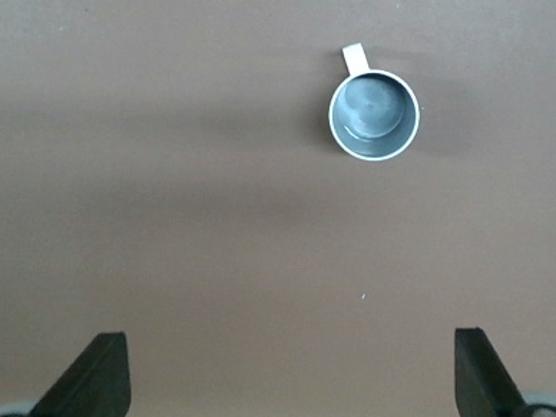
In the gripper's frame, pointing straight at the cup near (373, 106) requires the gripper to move up.
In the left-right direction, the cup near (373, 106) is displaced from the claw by 6.0 cm right.
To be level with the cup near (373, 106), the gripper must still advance 43.3 cm.
